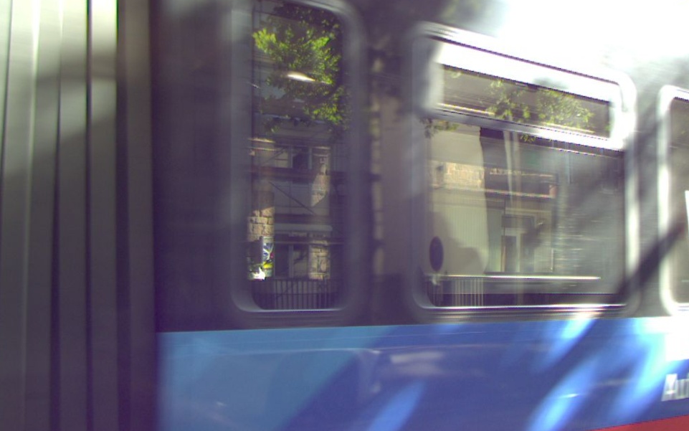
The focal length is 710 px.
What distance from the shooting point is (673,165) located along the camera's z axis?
4.25 meters

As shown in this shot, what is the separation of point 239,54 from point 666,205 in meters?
2.76

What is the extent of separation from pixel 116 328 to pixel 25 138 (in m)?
0.69

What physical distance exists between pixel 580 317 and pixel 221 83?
6.97 ft

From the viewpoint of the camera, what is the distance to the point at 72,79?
233 centimetres

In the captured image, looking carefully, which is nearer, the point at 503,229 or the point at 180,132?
the point at 180,132

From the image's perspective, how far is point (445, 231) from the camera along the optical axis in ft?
10.5

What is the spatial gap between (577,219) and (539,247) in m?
3.59

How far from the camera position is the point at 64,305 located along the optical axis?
226 cm

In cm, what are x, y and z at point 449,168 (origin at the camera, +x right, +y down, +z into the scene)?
(46, -20, 313)

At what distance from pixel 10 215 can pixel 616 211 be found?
21.4 ft

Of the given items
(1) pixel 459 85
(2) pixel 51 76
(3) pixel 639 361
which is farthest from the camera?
(3) pixel 639 361

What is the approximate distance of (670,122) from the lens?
4.20 meters

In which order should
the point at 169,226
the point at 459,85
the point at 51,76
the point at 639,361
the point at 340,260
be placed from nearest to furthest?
the point at 51,76 < the point at 169,226 < the point at 340,260 < the point at 459,85 < the point at 639,361

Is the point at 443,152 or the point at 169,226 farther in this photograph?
the point at 443,152

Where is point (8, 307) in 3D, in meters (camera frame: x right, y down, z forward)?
(-1.02, 0.27, 2.16)

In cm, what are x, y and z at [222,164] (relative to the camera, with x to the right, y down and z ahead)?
(-47, -19, 276)

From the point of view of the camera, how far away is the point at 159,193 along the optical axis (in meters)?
2.65

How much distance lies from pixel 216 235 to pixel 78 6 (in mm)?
900

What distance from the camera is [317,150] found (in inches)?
112

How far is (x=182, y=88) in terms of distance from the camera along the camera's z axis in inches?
106

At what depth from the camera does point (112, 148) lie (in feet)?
8.02
